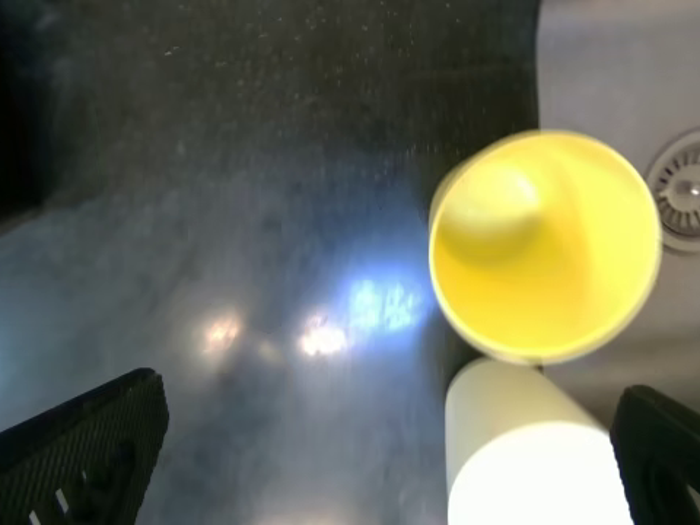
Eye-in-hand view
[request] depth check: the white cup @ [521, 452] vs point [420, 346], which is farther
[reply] Point [420, 346].
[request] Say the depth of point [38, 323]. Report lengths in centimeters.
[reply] 24.3 centimeters.
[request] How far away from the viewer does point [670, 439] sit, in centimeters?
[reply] 7.4 centimeters.
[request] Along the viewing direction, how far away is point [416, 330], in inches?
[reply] 9.6 inches.
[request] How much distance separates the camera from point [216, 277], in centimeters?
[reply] 23.7 centimeters.
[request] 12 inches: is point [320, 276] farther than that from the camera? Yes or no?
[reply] No.
